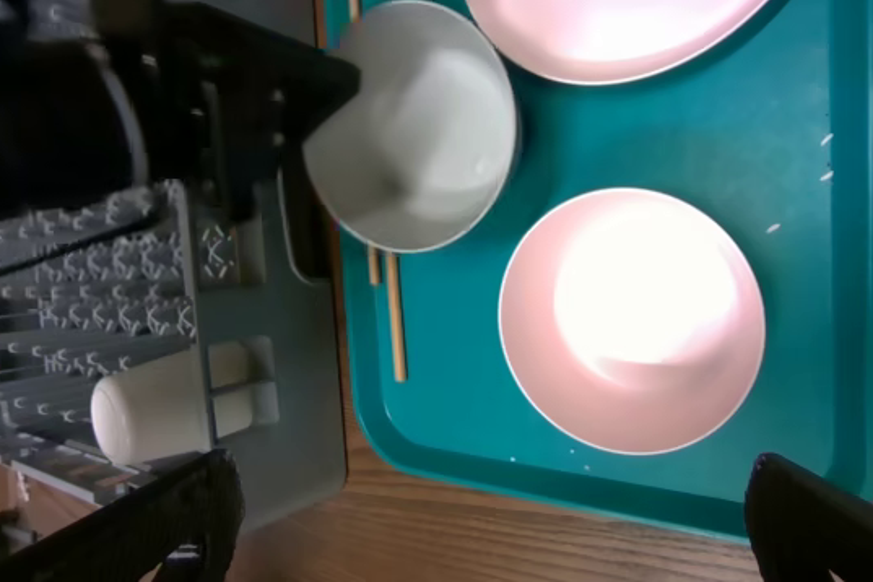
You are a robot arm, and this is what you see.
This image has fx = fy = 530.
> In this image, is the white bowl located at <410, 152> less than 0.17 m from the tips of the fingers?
nope
